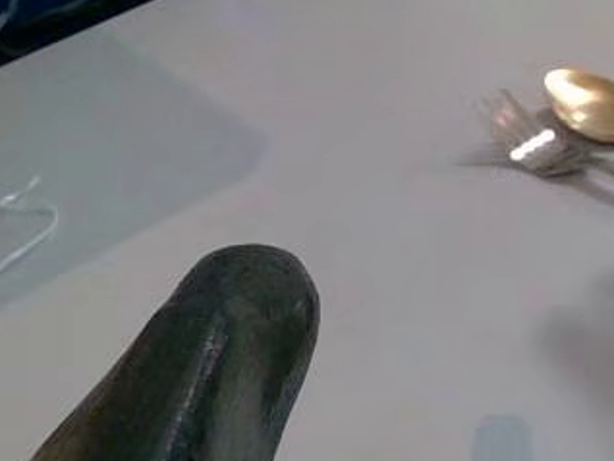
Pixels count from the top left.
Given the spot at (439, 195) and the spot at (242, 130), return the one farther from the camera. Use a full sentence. Given the spot at (439, 195) and the spot at (242, 130), the farther one from the lens is the spot at (242, 130).
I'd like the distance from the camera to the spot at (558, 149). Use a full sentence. The picture puts the spot at (558, 149) at a depth of 13.9 inches.
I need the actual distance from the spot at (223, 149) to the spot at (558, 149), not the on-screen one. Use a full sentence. In the real scene, the spot at (223, 149) and the spot at (558, 149) are separated by 7.7 inches, point to point.
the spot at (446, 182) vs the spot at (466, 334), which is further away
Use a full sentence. Between the spot at (446, 182) and the spot at (466, 334), the object deeper in the scene is the spot at (446, 182).
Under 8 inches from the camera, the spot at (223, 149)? no
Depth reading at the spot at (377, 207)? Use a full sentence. In this image, the depth of the spot at (377, 207) is roughly 14.3 inches.
